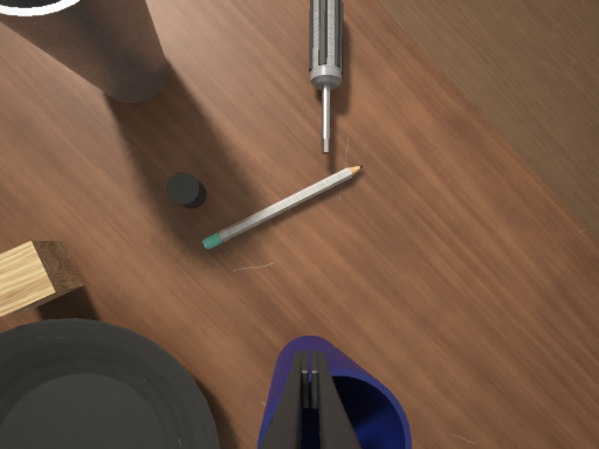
what depth is the cup at (355, 394) at
1. 22.1 centimeters 2. 10.1 centimeters 3. 4.7 centimeters 4. 2.1 centimeters
-> 1
Estimate depth: the cap at (186, 191).
1. 22.3 centimeters 2. 186.2 centimeters 3. 91.7 centimeters 4. 45.2 centimeters
-> 1
I want to know how far the block at (35, 275) is from the camera.
1. 20.8 centimeters 2. 10.3 centimeters 3. 5.1 centimeters
-> 1
Is the surface at (454, 40) farther from the camera than the pencil at (280, 207), or is it the other way around?
1. the surface at (454, 40) 2. the pencil at (280, 207)
-> 1
